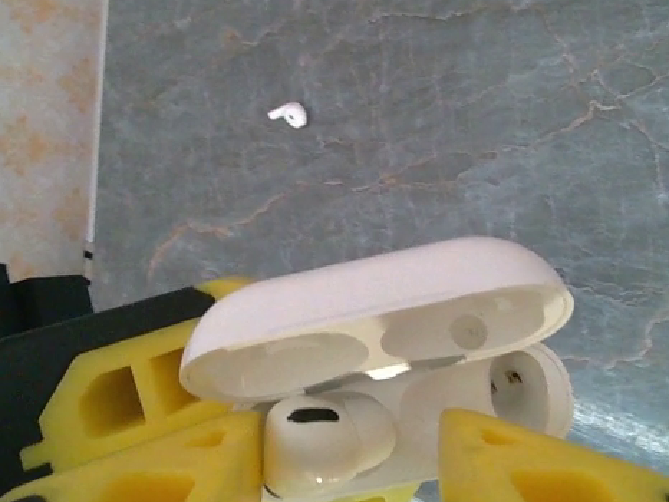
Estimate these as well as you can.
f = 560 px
Compare the glossy white case near [373, 306] with the table near [531, 56]: which one is closer to the camera?
The glossy white case.
Compare point [317, 210] with point [42, 111]: which one is closer to the camera?
Point [317, 210].
Compare point [382, 172] with point [447, 321]: which one is closer to the camera?
Point [447, 321].
Compare point [355, 22] with point [322, 386]: which one is closer to the camera?
Point [322, 386].
Camera-to-point [266, 323] range, in centimeters?
8.1 cm.
